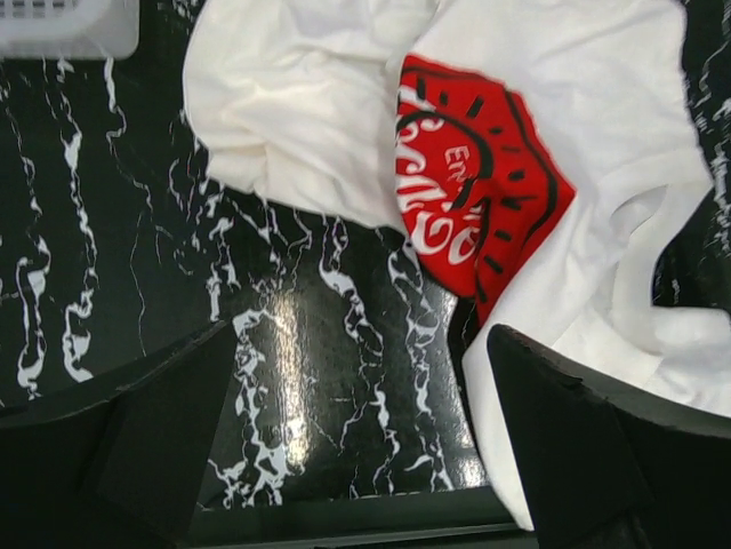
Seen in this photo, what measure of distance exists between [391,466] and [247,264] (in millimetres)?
199

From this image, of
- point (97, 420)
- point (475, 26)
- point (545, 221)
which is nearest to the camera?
point (97, 420)

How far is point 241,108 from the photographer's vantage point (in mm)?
337

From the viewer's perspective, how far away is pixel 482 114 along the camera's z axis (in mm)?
292

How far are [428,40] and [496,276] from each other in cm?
17.2

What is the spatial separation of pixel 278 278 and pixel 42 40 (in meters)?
0.208

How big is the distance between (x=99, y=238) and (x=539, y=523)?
0.371 m

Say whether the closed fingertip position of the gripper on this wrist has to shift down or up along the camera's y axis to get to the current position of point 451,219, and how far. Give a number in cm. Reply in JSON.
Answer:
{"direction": "up", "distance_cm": 6.1}

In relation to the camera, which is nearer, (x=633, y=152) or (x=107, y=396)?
(x=107, y=396)

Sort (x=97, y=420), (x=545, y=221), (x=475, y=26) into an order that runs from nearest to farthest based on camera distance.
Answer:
(x=97, y=420) < (x=545, y=221) < (x=475, y=26)

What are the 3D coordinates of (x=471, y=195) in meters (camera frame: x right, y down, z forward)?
(0.069, -0.056, 0.297)

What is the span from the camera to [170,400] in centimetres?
10.1

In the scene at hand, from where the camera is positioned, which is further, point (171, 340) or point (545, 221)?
point (171, 340)

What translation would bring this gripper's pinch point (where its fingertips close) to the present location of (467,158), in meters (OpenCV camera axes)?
(0.063, -0.093, 0.122)

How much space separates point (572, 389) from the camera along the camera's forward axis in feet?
0.299

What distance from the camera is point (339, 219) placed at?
0.355 metres

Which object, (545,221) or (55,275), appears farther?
(55,275)

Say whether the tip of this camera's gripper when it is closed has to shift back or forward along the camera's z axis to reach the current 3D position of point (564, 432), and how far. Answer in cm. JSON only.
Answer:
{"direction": "back", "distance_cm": 5.4}

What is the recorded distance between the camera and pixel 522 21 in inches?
13.92

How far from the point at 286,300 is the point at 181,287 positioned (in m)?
0.086

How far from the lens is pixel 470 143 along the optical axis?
275mm

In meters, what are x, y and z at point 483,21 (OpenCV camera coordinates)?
(0.091, -0.202, 0.346)

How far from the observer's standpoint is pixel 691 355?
0.341m

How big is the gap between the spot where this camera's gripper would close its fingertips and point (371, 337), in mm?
209

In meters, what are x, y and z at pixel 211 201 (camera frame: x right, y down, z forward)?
(-0.125, -0.062, 0.357)

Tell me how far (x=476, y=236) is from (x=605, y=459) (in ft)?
0.836

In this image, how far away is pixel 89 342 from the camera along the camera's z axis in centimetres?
35.8
